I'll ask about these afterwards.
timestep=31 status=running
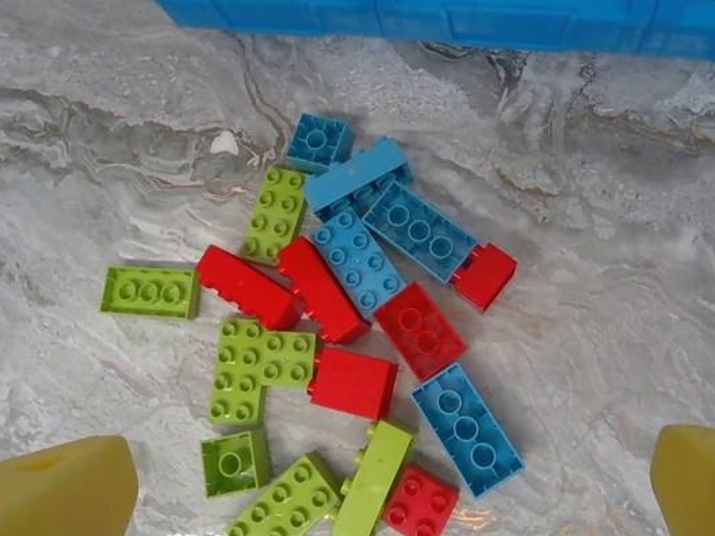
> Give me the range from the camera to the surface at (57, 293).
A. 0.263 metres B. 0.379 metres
B.
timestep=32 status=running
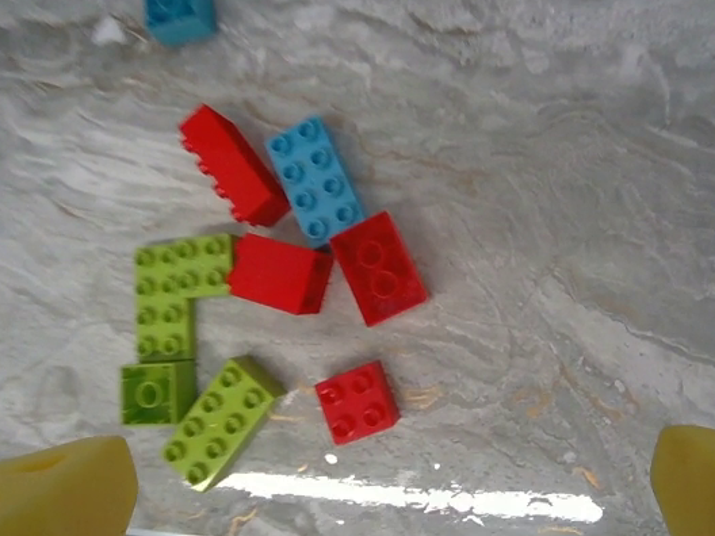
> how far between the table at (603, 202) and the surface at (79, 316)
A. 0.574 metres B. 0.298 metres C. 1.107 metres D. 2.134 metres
B.
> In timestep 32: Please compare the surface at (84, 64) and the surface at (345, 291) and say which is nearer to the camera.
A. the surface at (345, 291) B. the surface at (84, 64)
A.
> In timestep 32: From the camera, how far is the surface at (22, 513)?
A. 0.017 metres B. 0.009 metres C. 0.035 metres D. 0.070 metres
D.
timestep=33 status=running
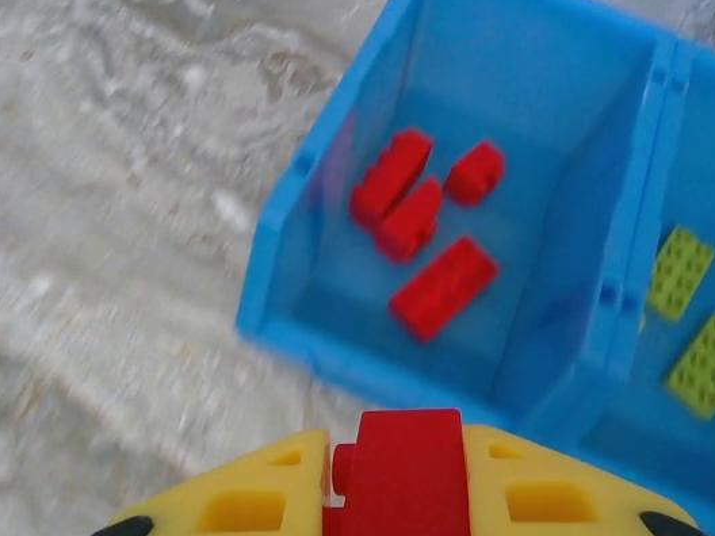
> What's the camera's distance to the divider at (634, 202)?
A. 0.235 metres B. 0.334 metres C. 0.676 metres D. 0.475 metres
A.
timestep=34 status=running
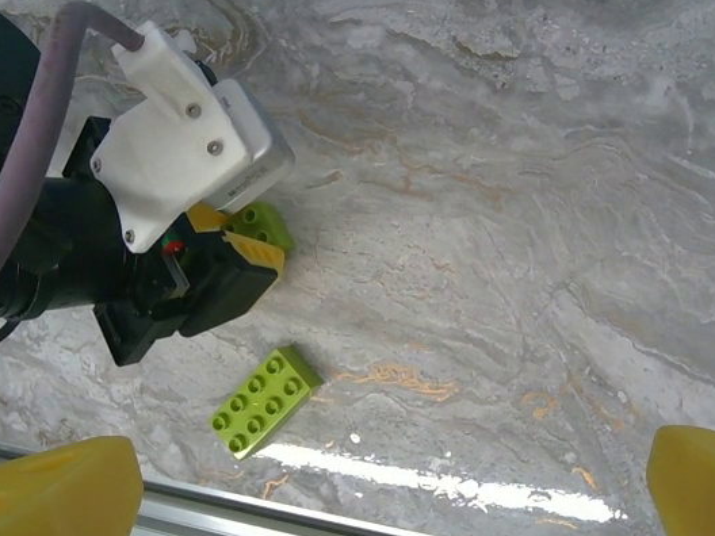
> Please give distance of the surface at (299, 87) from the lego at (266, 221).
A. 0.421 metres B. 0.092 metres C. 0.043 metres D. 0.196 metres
B.
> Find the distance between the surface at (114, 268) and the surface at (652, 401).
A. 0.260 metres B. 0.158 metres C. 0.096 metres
A.
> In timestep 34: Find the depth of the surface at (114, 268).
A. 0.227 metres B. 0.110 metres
A.
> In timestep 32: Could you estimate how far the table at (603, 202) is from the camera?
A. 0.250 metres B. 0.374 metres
A.
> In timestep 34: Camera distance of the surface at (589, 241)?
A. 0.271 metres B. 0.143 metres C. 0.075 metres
A.
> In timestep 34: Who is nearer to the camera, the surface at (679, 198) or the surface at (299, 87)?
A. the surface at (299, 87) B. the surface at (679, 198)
B.
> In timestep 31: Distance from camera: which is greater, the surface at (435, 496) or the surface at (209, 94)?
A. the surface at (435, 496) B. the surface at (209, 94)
B.
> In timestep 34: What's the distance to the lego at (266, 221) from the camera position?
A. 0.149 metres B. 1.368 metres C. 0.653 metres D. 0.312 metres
D.
